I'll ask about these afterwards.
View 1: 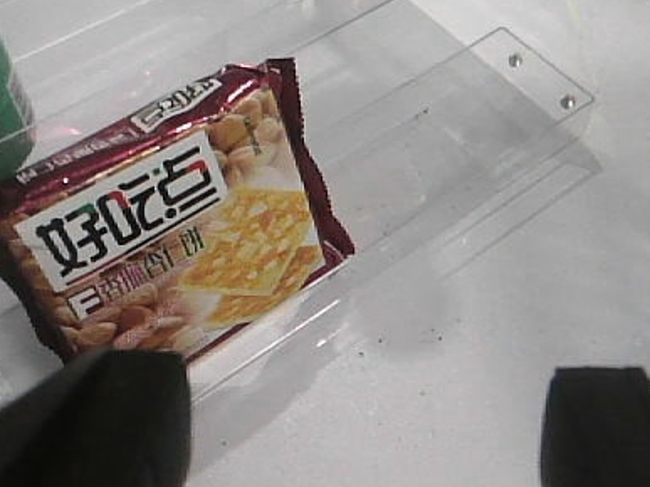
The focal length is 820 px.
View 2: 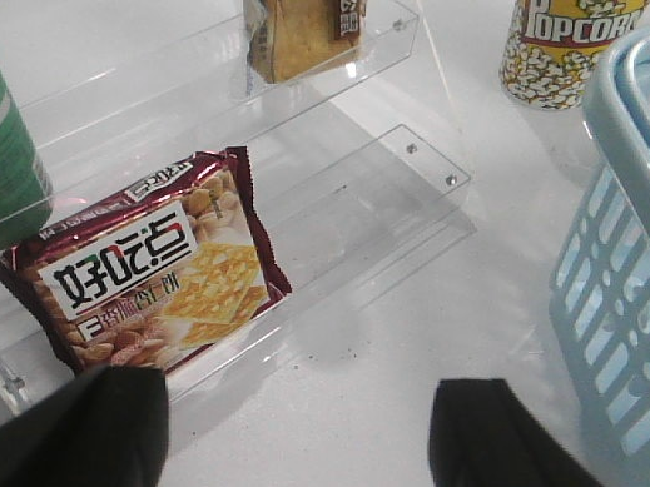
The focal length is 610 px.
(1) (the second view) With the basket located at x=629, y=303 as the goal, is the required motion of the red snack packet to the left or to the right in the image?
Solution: right
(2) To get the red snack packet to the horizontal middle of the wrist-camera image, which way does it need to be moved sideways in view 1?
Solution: right
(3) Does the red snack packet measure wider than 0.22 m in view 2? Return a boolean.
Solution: False
